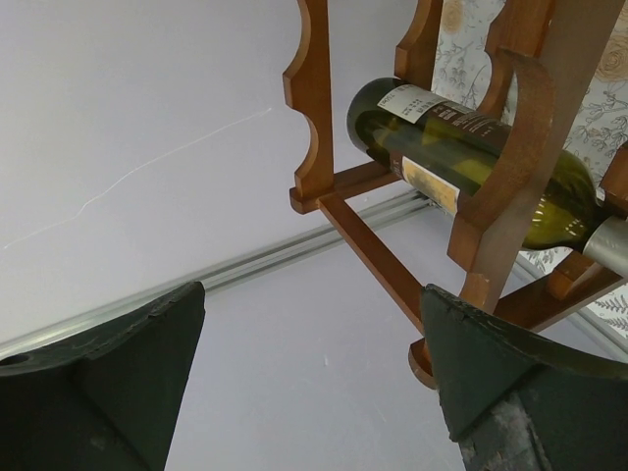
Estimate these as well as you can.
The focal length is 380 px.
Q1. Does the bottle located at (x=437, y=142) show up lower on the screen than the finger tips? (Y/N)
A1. N.

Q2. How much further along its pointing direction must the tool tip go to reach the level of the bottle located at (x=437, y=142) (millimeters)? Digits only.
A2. 163

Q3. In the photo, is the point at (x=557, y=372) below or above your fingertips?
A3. Below.

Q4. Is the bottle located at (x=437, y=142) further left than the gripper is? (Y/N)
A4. N.

